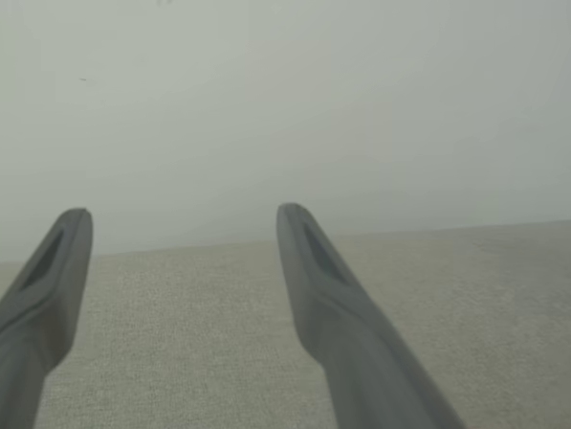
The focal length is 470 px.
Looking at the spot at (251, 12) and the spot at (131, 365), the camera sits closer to the spot at (131, 365).
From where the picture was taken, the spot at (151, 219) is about 65.3 centimeters away.
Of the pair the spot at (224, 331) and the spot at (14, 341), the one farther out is the spot at (224, 331).
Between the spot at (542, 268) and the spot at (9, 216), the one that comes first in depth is the spot at (542, 268).
